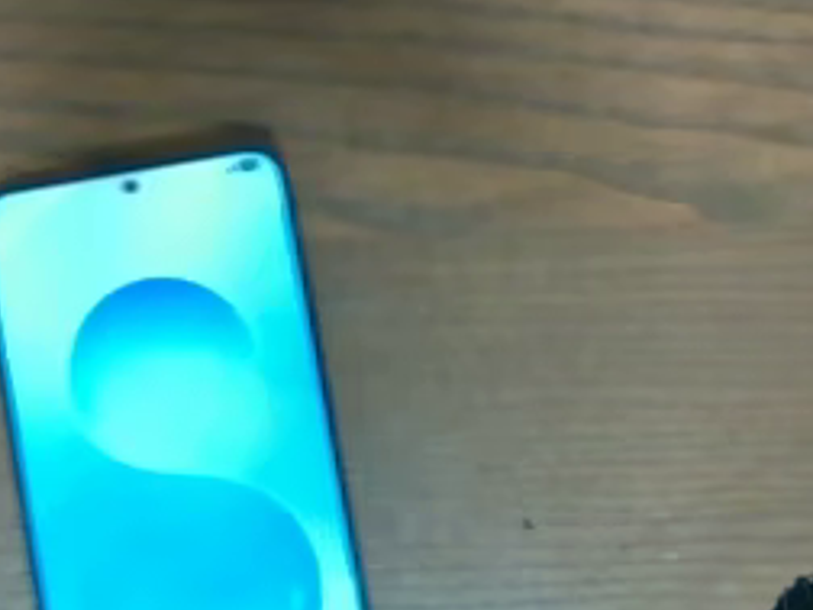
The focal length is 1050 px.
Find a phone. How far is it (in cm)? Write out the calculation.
Location: (140, 250)
Opposite edges: (28, 526), (340, 474)
Size in pixels = √((340 − 28)² + (526 − 474)²) = 316 px
Actual size ≈ 7.2 cm
Depth = focal length × actual size ÷ size in pixels = 1050 × 7.2 ÷ 316 = 23.9 cm
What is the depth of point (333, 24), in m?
0.27
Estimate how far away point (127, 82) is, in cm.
26.1
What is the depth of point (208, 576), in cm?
24.1
